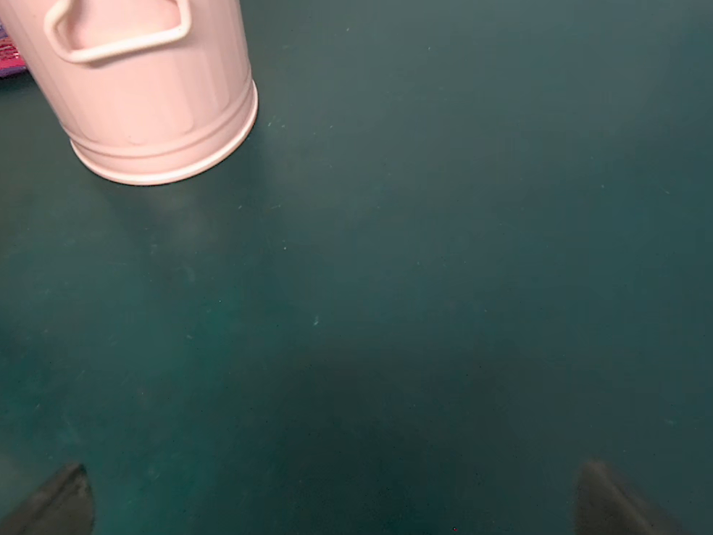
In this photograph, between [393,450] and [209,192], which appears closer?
[393,450]

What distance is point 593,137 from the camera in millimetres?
254

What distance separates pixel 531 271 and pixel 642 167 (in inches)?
3.47

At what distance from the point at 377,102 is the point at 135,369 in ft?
0.56

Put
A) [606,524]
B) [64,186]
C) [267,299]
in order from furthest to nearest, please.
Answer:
[64,186], [267,299], [606,524]

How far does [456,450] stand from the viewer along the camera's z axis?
0.566ft

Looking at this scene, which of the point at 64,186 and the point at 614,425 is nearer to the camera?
the point at 614,425

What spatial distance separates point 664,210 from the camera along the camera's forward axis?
0.23 meters

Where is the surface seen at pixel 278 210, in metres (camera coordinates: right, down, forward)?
(-0.035, -0.025, 0.218)

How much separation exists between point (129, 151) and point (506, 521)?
0.20 metres

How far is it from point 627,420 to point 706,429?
0.085 ft

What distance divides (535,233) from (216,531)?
0.16 meters

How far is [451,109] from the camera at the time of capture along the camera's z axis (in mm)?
258

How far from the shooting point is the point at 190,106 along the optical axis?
0.20 m

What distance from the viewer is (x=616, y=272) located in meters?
0.21

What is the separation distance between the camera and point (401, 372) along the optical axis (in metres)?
0.18

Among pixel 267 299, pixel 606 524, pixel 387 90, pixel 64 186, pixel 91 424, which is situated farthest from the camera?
pixel 387 90

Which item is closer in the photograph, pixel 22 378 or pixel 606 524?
pixel 606 524

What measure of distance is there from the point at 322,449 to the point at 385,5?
25.6 cm

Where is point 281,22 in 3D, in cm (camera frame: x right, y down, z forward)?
(-4.7, -14.3, 28.9)

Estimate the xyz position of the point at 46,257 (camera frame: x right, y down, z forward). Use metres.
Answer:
(-0.131, -0.004, 0.198)

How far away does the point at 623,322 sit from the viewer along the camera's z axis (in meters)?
0.20

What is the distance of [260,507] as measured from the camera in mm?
159
